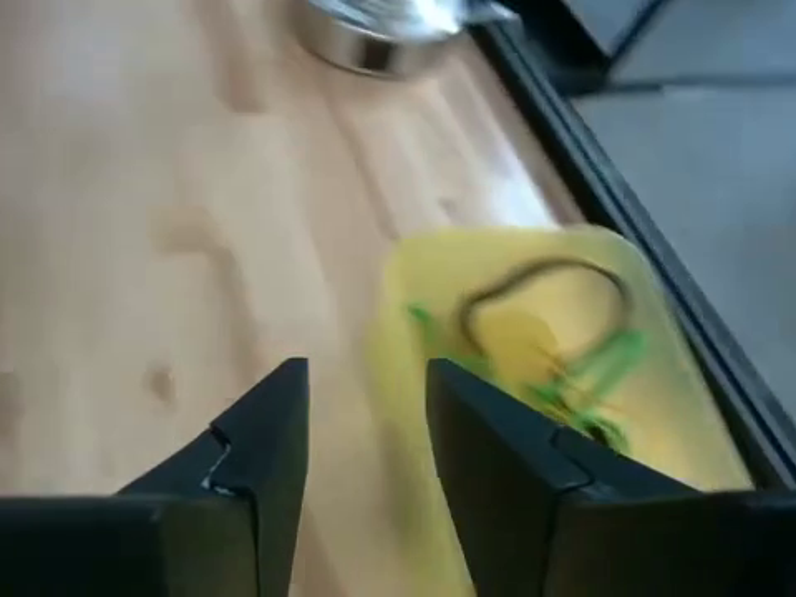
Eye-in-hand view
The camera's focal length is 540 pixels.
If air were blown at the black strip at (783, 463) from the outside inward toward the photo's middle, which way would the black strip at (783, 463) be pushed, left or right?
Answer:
left
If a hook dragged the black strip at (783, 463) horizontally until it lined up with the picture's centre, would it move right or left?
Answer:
left
